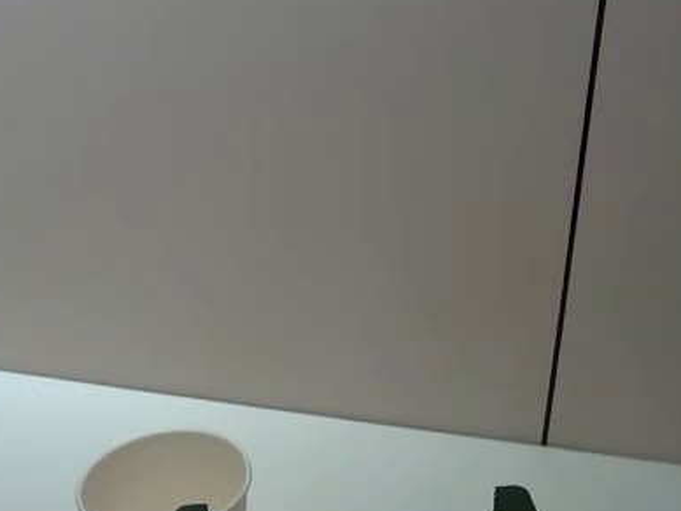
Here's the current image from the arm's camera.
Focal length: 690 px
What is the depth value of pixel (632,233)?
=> Roughly 46.4 cm from the viewpoint.
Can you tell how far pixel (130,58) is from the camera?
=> 53.3 cm, roughly.
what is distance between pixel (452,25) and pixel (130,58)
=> About 24.3 cm, straight-line.
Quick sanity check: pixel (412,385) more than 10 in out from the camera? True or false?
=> True
